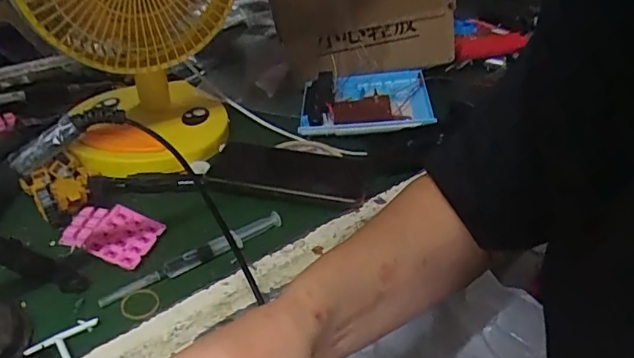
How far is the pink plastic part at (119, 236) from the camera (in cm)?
47.6
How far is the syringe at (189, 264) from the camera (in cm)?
46.1
